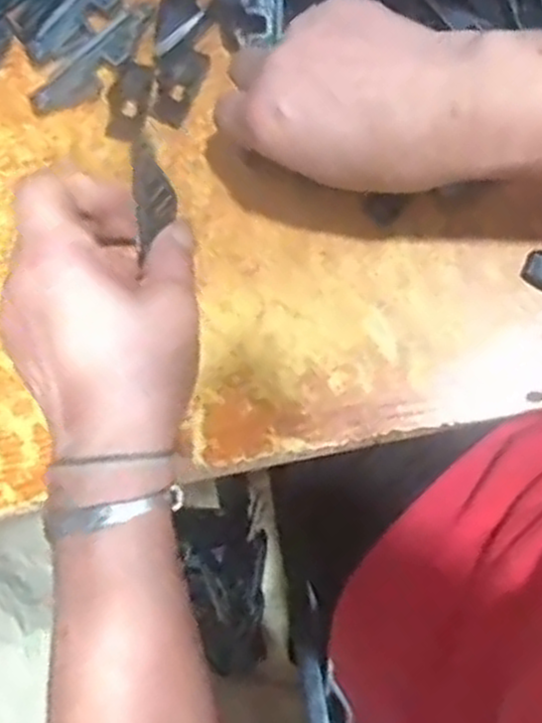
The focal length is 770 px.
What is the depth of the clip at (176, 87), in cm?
40.4
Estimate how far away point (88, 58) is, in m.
0.395
